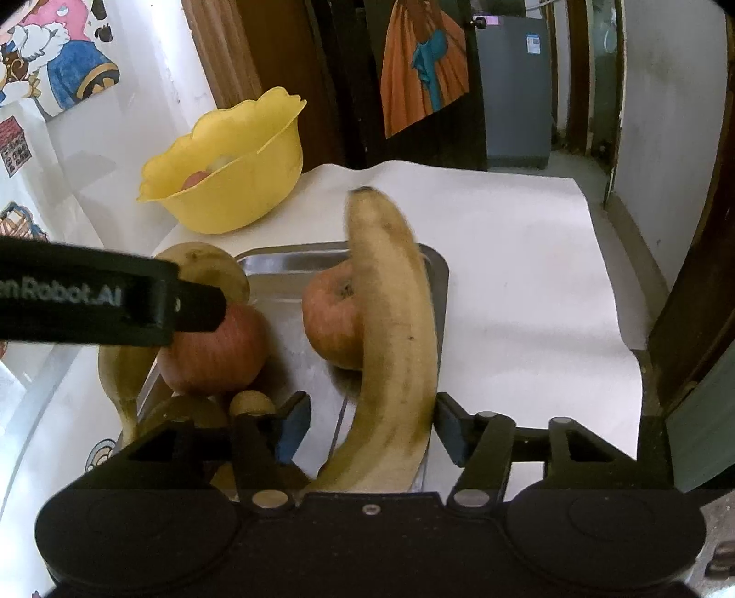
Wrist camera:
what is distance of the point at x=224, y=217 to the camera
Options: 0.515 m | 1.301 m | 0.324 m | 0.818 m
0.324 m
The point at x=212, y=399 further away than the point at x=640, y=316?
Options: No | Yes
No
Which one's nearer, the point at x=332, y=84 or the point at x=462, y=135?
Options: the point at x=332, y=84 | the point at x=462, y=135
the point at x=332, y=84
